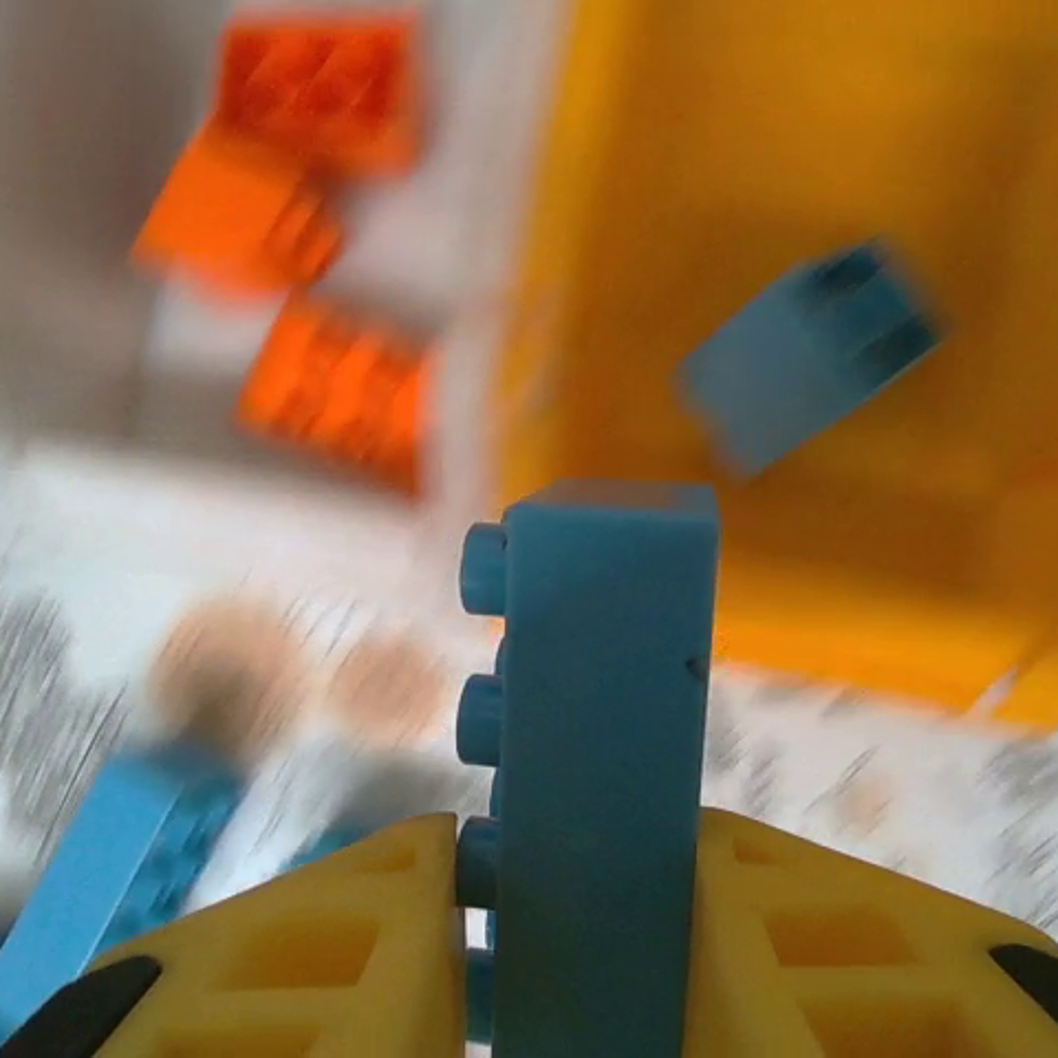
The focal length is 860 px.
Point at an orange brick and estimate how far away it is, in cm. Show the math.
Location: (241, 221)
Endpoints: (222, 285), (272, 153)
Apparent size = sqrt((272 - 222)^2 + (285 - 153)^2) = 141 px
Physical size: about 3.3 cm
Depth = focal length * physical size / apparent size = 860 * 3.3 / 141 = 20.1 cm
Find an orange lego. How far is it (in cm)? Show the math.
Location: (325, 89)
Endpoints: (219, 94), (419, 94)
Apparent size = 419 - 219 = 200 px
Physical size: about 5.0 cm
Depth = focal length * physical size / apparent size = 860 * 5.0 / 200 = 21.5 cm
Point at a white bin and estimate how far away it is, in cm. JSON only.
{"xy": [60, 391], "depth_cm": 19.7}
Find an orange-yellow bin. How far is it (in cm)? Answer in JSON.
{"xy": [1001, 523], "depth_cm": 19.6}
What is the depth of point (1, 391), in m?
0.179
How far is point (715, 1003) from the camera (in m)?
0.069
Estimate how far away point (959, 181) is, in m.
0.214
